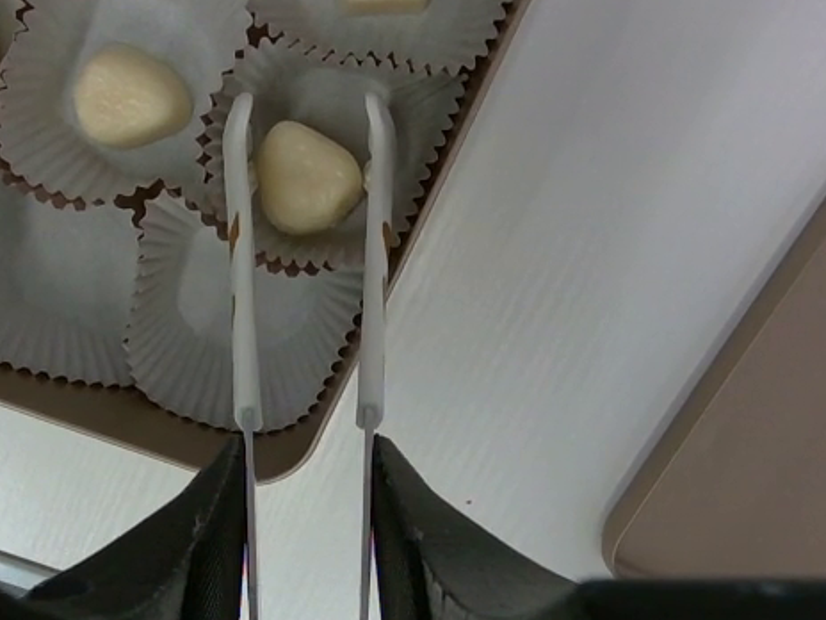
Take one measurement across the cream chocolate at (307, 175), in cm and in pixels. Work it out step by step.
Physical size ~ 2.9 cm
Opposite edges: (276, 227), (331, 139)
Apparent size = sqrt((331 - 276)**2 + (227 - 139)**2) = 104 px
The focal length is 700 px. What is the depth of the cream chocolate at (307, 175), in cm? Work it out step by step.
Depth = focal length * physical size / apparent size = 700 * 2.9 / 104 = 19.5 cm
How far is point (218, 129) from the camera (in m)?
0.19
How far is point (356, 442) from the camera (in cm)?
26.2
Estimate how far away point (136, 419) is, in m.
0.21
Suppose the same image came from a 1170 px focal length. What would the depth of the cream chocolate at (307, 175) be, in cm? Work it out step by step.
Depth = focal length * physical size / apparent size = 1170 * 2.9 / 104 = 32.6 cm
